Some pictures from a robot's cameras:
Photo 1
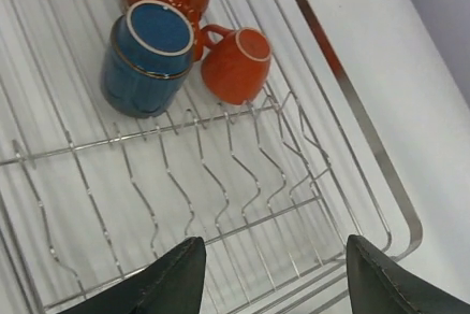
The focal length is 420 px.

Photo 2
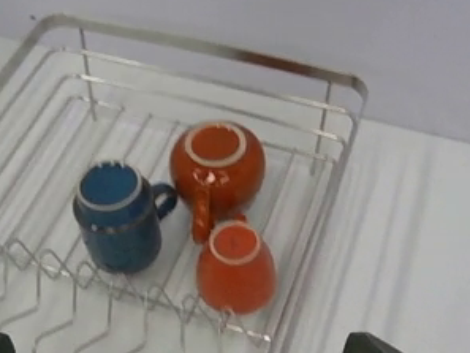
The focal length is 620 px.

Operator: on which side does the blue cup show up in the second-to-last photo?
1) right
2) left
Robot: 2
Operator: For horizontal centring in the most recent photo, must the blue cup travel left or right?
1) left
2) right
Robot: 2
